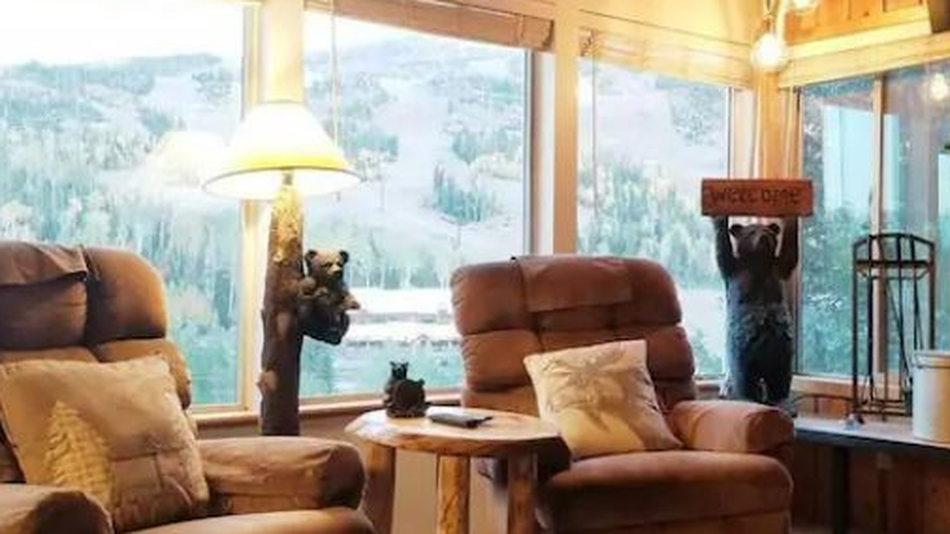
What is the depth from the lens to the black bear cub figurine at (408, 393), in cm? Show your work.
Opposite edges: (405, 361), (405, 418)
True span across the line of sight ≈ 15.6 cm
Span in the image = 418 - 361 = 57 px
Focal length ≈ 1100 px
Depth = focal length · true span / span in the image = 1100 · 15.6 / 57 = 301.1 cm
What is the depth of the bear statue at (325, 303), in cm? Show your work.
Opposite edges: (330, 251), (328, 345)
True span across the line of sight ≈ 26.5 cm
Span in the image = √((330 - 328)² + (345 - 251)²) = 94 px
Depth = focal length · true span / span in the image = 1100 · 26.5 / 94 = 310.1 cm
